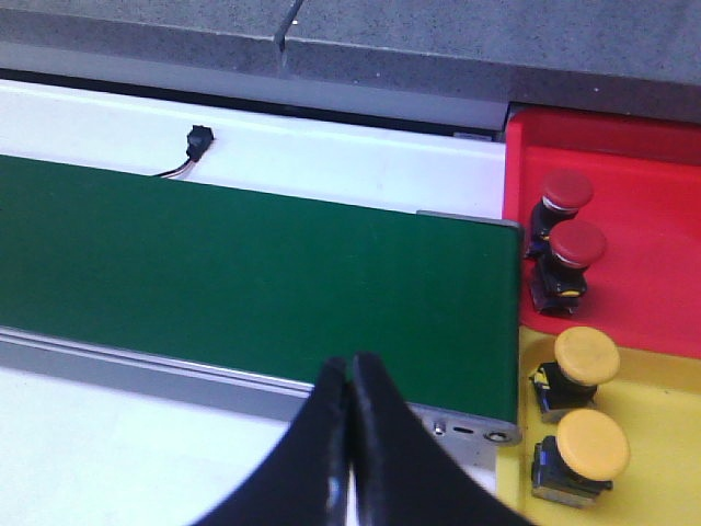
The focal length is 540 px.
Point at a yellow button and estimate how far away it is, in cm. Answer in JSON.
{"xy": [593, 443], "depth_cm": 29.5}
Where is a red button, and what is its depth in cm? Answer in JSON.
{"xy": [577, 241], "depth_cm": 37.7}
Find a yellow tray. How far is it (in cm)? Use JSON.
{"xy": [653, 397], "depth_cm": 38.6}
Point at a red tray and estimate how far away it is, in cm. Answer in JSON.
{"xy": [641, 164], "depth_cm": 52.8}
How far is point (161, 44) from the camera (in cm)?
53.8
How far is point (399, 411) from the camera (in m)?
0.09
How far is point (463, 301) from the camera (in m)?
0.36
